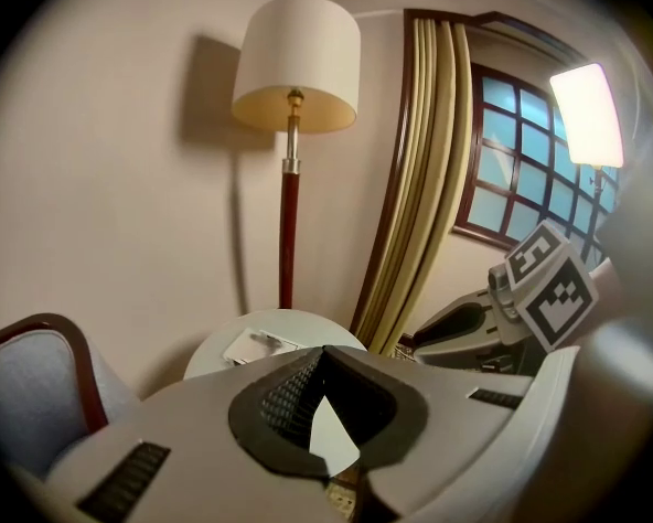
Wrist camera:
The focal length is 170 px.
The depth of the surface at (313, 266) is 100 cm.
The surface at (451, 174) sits 59 cm from the camera.
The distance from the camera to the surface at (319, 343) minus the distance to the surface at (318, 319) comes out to -10 cm.
